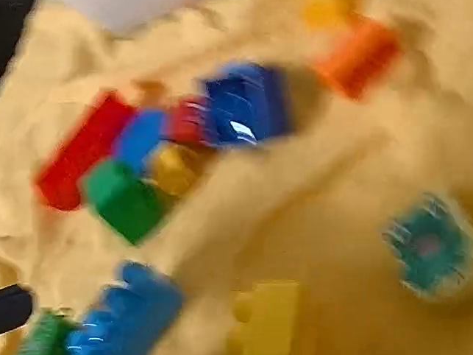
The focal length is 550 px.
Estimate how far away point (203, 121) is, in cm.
23.1
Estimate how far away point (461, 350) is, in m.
0.140
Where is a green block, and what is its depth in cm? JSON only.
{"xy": [123, 201], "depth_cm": 23.4}
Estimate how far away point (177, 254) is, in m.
0.227
